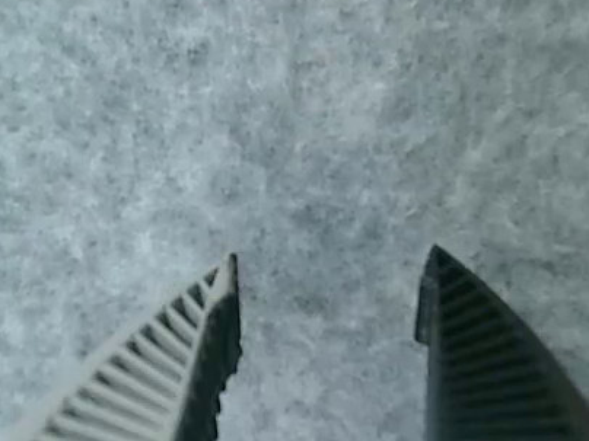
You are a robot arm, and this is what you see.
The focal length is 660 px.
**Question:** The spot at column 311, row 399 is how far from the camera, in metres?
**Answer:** Roughly 0.133 m from the viewpoint.

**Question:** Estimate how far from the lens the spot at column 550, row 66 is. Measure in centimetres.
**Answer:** The camera is 12.7 cm from the spot at column 550, row 66.

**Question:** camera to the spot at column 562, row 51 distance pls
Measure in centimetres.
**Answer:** Estimated at 12.7 cm.

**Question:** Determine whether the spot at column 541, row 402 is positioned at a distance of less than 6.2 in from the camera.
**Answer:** yes

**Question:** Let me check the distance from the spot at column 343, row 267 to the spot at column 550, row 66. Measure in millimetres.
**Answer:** Somewhere around 56 mm.

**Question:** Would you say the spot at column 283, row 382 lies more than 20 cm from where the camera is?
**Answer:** no

